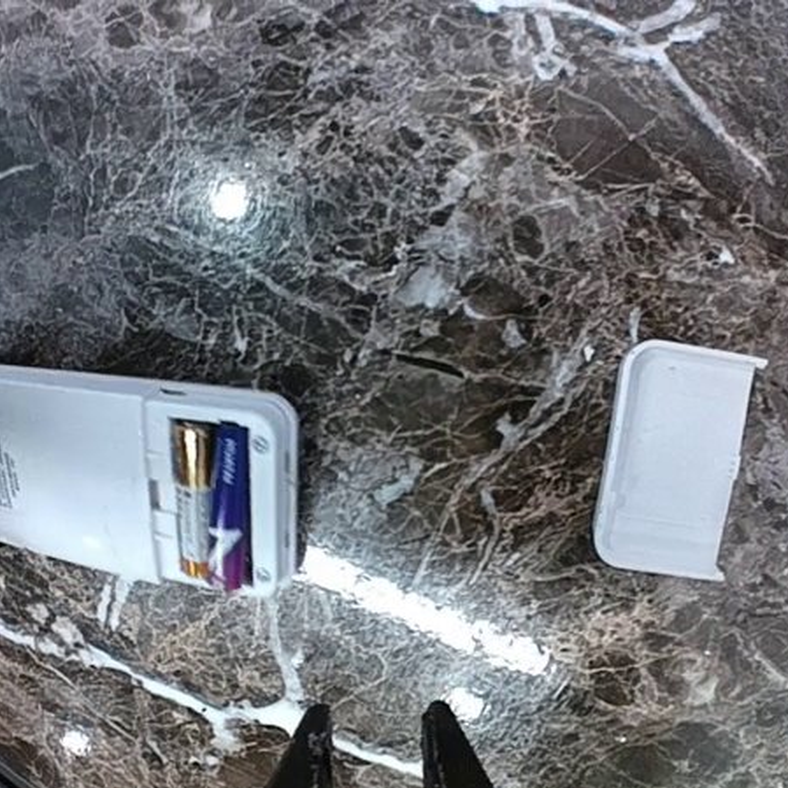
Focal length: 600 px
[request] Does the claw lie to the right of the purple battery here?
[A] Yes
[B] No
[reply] A
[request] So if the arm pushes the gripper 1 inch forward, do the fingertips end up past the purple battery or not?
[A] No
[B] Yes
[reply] A
